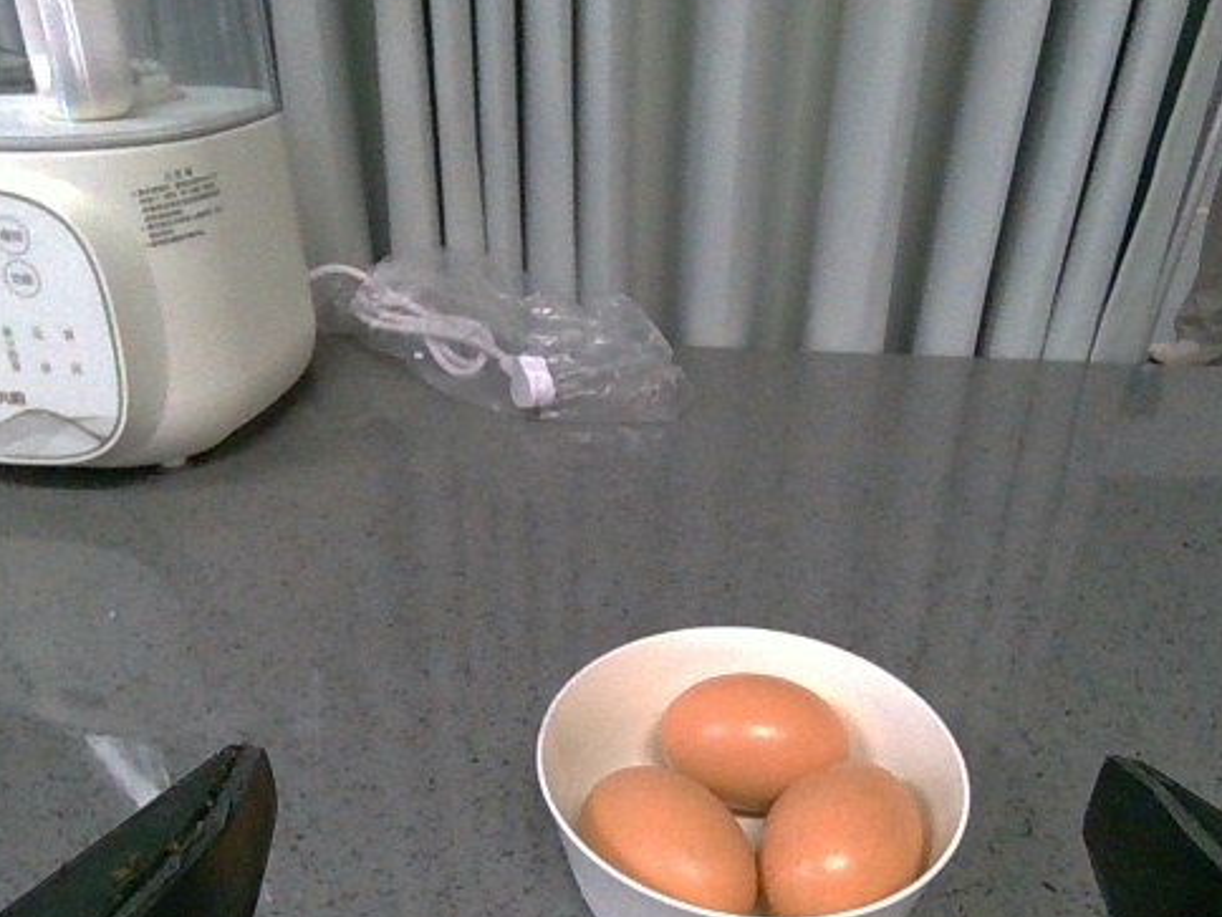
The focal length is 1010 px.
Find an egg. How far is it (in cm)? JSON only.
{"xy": [650, 822], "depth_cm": 26.5}
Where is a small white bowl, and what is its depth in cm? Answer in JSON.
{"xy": [599, 721], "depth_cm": 30.9}
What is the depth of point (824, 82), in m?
0.647
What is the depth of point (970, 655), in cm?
39.6
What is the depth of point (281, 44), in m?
0.628
